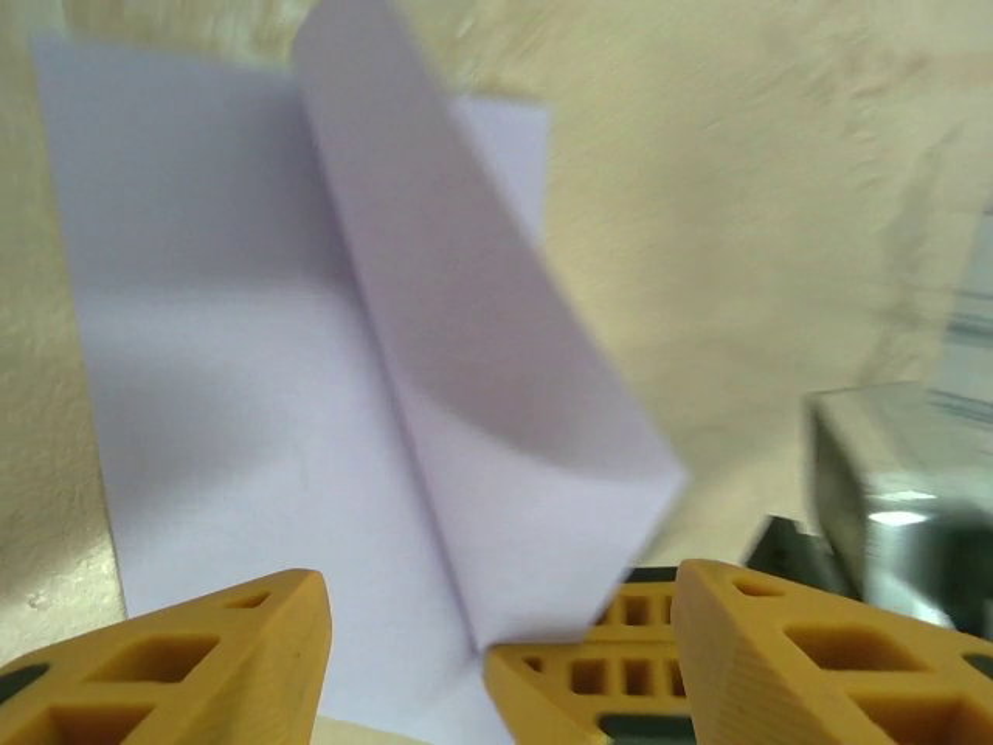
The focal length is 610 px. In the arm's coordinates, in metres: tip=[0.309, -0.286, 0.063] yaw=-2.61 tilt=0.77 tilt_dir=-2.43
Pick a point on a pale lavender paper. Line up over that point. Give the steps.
Pale lavender paper: pixel (256, 458)
Where the gripper would land: (333, 476)
Gap right in the image ≈ -0.015 m
Gap up in the image ≈ 0.010 m
Image right, in the arm's axes = (cos(yaw), sin(yaw)) = (cos(-2.61), sin(-2.61)) = (-0.862, -0.507)
Image up, in the arm's axes = (-sin(yaw), cos(yaw)) = (0.507, -0.862)
Move = gap right * image right + gap up * image up = -0.015 * (-0.862, -0.507) + 0.010 * (0.507, -0.862) = (0.018, -0.001) m
Goal = tip + move = (0.309, -0.286) + (0.018, -0.001) = (0.327, -0.287) m
Length of the move = sqrt(0.018^2 + (-0.001)^2) = 0.018 m
Lined up to begin with (within 0.02 m)? 0.018 < 0.02, so yes
